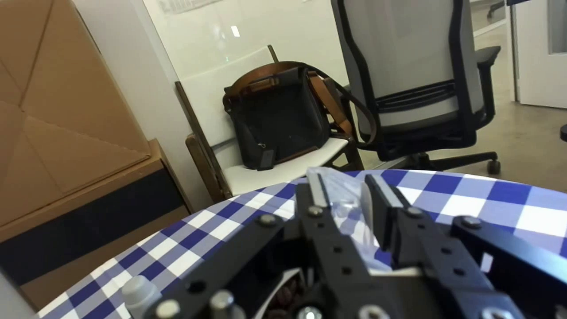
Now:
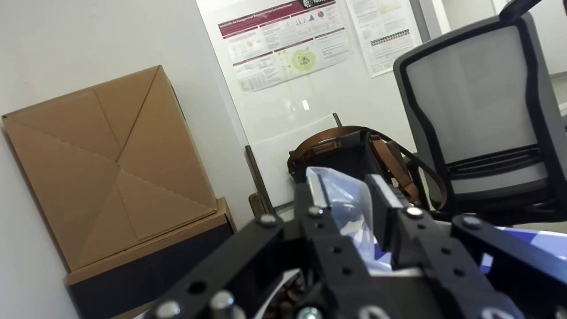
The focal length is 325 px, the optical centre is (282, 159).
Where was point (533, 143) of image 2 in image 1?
[450, 78]
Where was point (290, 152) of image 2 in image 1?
[225, 89]
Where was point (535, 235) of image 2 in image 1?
[460, 178]
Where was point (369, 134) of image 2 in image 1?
[306, 71]
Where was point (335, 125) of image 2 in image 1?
[271, 59]
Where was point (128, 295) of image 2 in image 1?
[61, 249]
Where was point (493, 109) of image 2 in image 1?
[420, 46]
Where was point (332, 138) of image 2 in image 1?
[269, 75]
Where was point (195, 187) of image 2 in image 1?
[123, 132]
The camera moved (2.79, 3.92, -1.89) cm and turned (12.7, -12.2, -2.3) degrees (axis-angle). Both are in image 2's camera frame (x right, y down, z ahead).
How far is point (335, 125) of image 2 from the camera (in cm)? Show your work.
In image 1: (271, 59)
Lens distortion: small
With the camera's turn undone = (271, 59) rotated by (-12.7, 12.2, 2.3) degrees = (343, 134)
Shift in y = 134 − 125 = 9 px, too small to triangulate
Estimated depth ≈ 145.4 cm
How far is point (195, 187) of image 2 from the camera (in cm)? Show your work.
In image 1: (123, 132)
Lens distortion: small
With the camera's turn undone = (123, 132) rotated by (-12.7, 12.2, 2.3) degrees = (201, 199)
Shift in y = 199 − 187 = 12 px
Pixels from centre = 199 − 159 = 40 px
Depth = (focal length × move down − pixels from centre × move ahead) / shift = (325 × 3.92 − 40 × (-1.89)) / 12 = (1274 − (-75.6)) / 12 = 1349.6 / 12 = 112.5 cm
